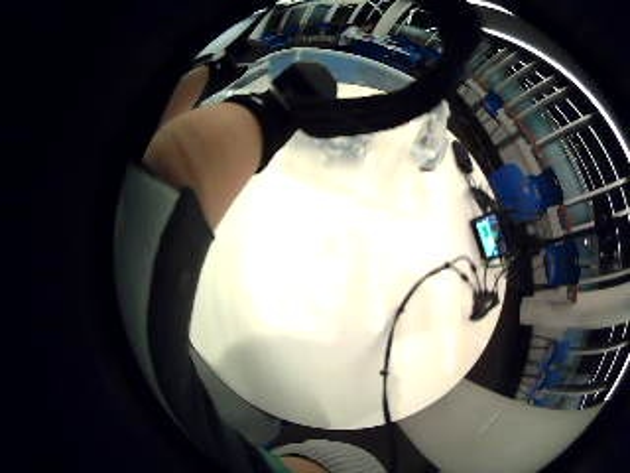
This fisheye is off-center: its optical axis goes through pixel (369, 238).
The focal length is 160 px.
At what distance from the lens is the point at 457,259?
0.350m

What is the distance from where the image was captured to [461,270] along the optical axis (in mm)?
348

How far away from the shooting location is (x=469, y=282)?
34.9cm

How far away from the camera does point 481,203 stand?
43.0cm

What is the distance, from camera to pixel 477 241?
0.394 metres

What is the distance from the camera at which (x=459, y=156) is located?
1.498 ft

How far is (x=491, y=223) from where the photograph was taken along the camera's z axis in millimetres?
377

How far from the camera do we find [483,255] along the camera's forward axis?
0.389m

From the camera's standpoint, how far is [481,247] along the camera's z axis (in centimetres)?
38.9
